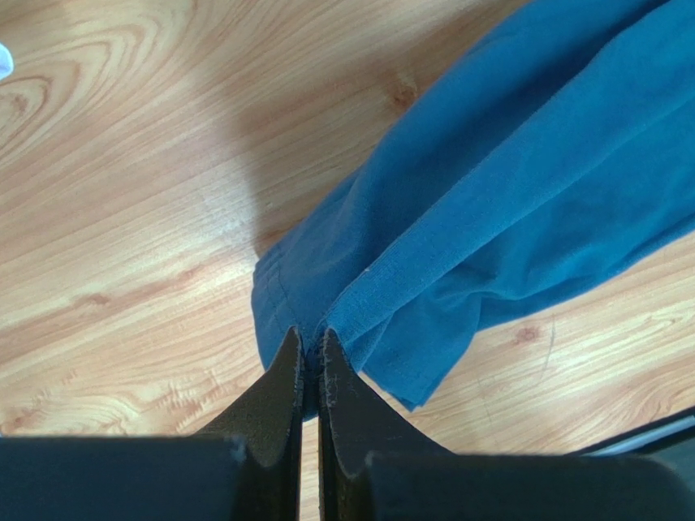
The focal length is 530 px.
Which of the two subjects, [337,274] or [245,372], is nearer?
[337,274]

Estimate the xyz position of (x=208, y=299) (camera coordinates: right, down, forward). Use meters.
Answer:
(-0.085, 0.024, 0.315)

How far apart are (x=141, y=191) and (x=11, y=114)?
0.074 m

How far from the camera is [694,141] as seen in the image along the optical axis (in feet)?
1.014

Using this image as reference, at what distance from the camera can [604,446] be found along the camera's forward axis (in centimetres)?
39.9

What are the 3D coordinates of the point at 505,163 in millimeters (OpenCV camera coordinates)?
(57, -35, 196)

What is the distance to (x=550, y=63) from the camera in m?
0.248

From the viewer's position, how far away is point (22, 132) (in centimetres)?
26.6

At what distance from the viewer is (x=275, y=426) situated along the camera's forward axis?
0.263 ft

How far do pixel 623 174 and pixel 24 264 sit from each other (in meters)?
0.347

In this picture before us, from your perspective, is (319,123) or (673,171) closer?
(319,123)

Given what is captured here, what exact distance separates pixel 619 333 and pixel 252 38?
297 millimetres

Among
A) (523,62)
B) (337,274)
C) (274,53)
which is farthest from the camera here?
(274,53)

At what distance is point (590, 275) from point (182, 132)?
25.2 centimetres

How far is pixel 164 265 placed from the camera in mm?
303

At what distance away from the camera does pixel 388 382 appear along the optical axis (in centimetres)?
32.6

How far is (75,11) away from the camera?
249 mm

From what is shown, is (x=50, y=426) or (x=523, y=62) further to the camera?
(x=50, y=426)

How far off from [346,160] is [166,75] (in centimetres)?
10.3

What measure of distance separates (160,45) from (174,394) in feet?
0.694

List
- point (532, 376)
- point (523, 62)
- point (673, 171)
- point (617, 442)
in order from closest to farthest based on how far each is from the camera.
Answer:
point (523, 62) → point (673, 171) → point (532, 376) → point (617, 442)

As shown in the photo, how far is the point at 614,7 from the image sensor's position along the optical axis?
0.255 metres

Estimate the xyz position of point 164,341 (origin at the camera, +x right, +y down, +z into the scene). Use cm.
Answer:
(-11.5, 5.0, 32.1)
